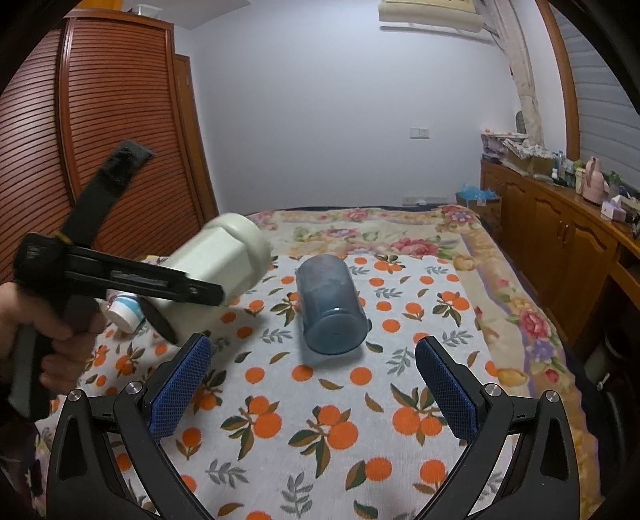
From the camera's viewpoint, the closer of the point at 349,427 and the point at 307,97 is the point at 349,427.
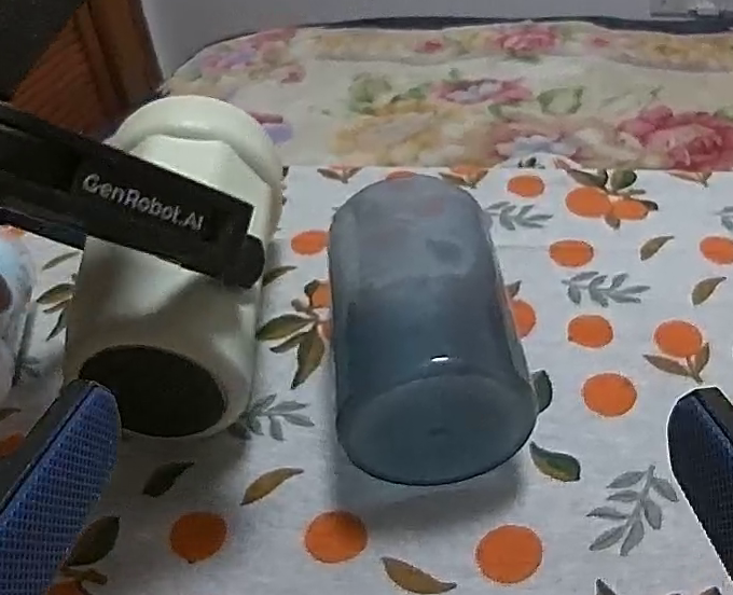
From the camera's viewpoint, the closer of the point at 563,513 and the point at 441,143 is the point at 563,513.
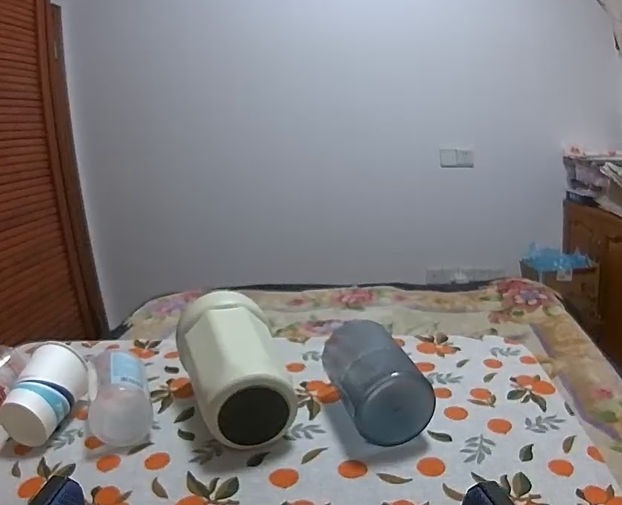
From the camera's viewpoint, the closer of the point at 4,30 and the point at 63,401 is the point at 63,401.
